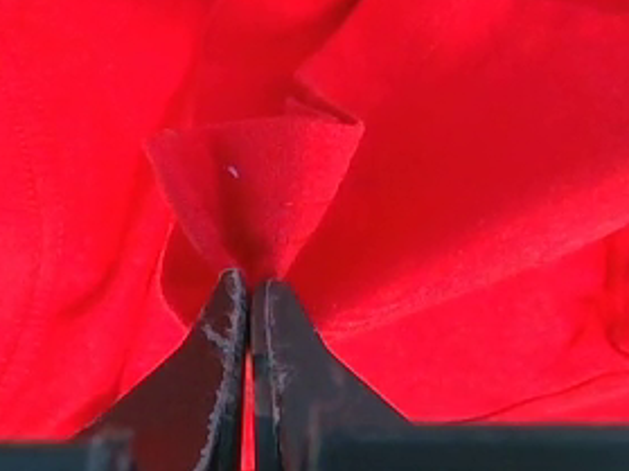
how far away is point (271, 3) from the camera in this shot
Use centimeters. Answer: 25.4 cm.
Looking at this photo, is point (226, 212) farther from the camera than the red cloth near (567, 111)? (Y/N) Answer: N.
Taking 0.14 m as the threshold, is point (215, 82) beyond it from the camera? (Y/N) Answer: Y.
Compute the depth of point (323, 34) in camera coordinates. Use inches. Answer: 10.3 in.
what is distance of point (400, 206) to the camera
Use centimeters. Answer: 27.2 cm.
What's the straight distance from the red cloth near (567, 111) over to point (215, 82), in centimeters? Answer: 10.8 cm.
